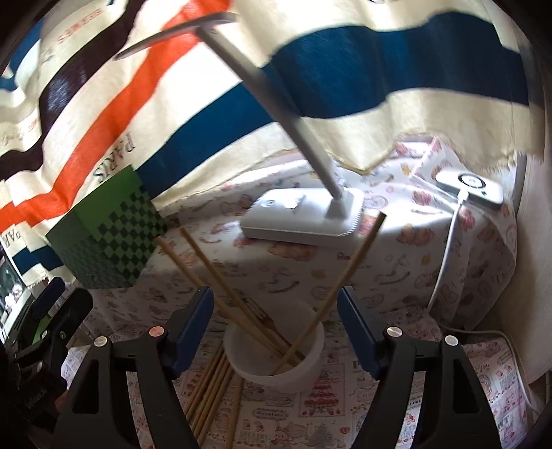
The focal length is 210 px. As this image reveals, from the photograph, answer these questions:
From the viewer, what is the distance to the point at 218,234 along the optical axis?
272 millimetres

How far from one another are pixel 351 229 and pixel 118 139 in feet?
1.290

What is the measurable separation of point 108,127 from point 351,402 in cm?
53.8

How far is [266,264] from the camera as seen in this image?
0.711 ft

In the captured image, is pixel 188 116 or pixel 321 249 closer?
pixel 321 249

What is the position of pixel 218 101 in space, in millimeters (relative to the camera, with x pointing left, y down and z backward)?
(71, -161, -217)

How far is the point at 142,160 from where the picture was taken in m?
0.287

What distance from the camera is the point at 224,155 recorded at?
0.881ft

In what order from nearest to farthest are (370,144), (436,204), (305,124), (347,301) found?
1. (347,301)
2. (370,144)
3. (305,124)
4. (436,204)

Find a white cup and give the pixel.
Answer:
(276, 359)

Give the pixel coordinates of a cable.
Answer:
[451, 233]

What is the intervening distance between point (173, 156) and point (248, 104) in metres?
0.140

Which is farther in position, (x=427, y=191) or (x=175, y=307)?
(x=175, y=307)

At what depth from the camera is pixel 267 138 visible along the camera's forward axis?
0.244 meters

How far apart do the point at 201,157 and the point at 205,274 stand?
16.0 centimetres

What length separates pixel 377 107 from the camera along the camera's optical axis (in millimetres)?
120

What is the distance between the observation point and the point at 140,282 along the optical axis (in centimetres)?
25.7

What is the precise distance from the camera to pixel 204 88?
20.5 cm

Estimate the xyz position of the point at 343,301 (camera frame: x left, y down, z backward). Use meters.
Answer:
(-0.034, 0.035, -0.101)
